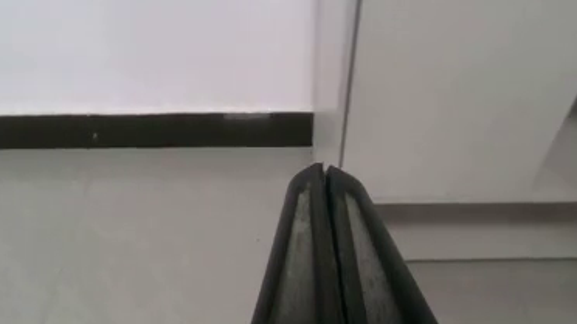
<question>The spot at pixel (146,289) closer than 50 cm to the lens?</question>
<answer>no</answer>
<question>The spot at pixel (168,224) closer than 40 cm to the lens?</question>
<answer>no</answer>
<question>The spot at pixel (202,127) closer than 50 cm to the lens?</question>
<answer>no</answer>
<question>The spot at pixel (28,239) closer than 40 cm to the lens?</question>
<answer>no</answer>
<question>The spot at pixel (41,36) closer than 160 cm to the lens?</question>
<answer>yes</answer>
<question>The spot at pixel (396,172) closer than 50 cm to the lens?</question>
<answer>no</answer>
